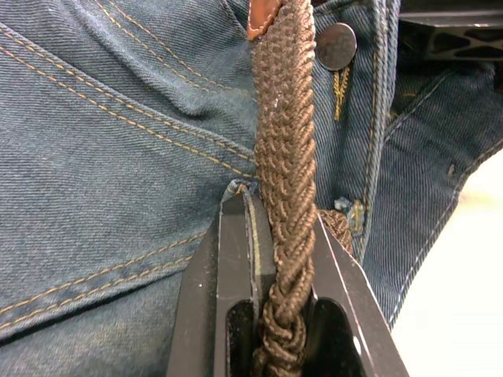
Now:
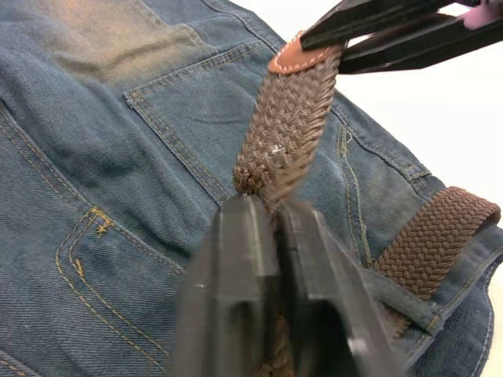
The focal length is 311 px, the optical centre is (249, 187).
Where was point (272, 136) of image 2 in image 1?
moved
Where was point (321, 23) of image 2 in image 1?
out of view
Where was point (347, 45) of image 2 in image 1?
out of view
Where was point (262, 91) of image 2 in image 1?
moved
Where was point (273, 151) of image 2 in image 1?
moved
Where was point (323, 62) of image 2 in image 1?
moved
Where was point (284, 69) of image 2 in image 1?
moved
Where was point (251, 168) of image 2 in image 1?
moved
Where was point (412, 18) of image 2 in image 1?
out of view
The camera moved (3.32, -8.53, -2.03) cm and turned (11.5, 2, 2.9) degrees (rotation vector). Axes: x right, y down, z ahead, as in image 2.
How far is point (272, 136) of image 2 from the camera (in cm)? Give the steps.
Same point in image 1: it moved, so can't triangulate
Depth ≈ 10.2 cm
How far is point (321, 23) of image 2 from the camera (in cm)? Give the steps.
Same point in image 1: out of view, so can't triangulate
Depth ≈ 12.0 cm
